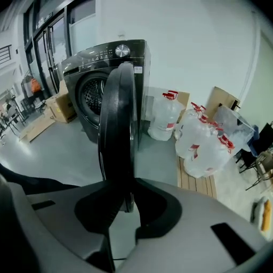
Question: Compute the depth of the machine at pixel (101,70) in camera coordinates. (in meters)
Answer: approx. 0.319 meters

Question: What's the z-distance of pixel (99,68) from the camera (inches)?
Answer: approx. 12.4 inches

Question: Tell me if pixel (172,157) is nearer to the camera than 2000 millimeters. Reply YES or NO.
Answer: YES

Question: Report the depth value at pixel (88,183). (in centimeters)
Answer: approx. 55.4 centimeters

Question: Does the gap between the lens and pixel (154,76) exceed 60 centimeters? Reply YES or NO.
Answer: YES

